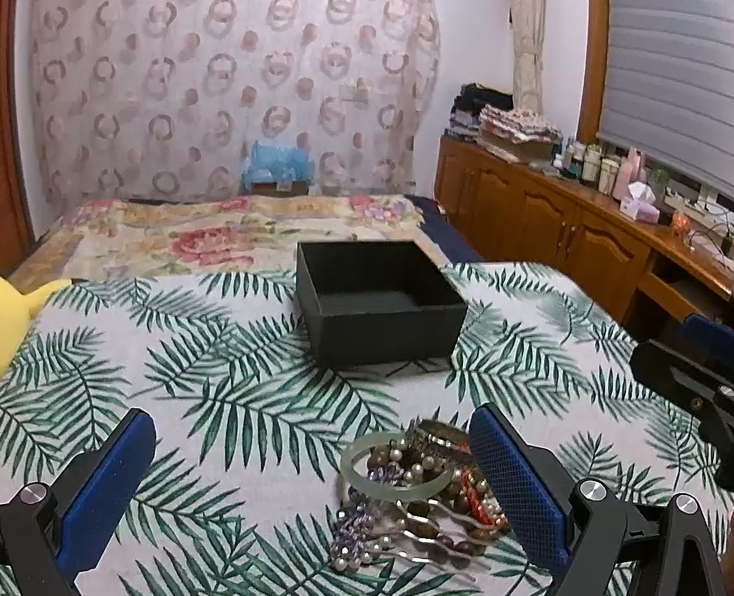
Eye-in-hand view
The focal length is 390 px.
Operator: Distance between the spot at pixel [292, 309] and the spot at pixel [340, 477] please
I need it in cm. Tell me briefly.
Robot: roughly 19.3 centimetres
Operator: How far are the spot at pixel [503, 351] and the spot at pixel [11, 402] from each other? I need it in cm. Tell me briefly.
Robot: Close to 45.2 centimetres.
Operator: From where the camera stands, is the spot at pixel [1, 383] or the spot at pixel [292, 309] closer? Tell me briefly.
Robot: Should be the spot at pixel [1, 383].
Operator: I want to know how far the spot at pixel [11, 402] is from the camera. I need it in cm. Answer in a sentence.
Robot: I'd say 21.1 centimetres.
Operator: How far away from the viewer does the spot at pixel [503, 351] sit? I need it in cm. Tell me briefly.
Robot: 37.0 centimetres from the camera.
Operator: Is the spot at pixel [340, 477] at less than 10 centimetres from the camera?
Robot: no
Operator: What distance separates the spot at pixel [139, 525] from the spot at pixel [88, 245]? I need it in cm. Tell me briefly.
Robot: Roughly 110.7 centimetres in a straight line.
